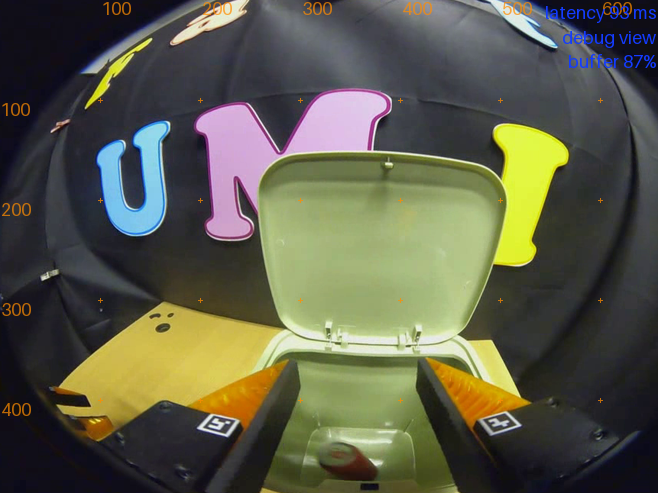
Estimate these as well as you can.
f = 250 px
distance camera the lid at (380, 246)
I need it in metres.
0.176 m.
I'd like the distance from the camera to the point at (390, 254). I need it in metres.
0.178 m.
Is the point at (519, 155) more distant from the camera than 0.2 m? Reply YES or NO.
YES.
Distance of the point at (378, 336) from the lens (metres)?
0.216 m.
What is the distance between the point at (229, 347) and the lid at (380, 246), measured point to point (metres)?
0.557 m.
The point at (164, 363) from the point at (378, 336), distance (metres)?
0.582 m.
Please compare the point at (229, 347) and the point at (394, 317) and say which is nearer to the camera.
The point at (394, 317).
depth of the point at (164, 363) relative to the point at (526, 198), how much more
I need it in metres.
0.143 m.
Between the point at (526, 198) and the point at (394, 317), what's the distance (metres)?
0.338 m.
